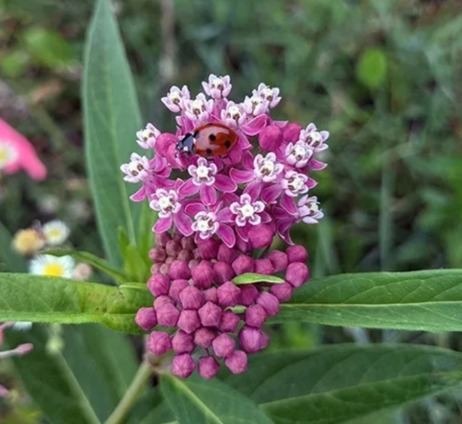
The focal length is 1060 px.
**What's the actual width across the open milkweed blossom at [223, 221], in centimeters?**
Roughly 2.6 centimeters.

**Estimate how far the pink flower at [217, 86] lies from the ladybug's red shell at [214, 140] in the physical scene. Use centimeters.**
~1.3 centimeters

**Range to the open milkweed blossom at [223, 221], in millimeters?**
It's about 145 millimeters away.

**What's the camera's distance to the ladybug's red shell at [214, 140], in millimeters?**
Maybe 144 millimeters.

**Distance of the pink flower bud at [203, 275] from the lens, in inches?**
Around 5.6 inches.

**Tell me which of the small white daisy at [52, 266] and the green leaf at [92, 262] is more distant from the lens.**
The small white daisy.

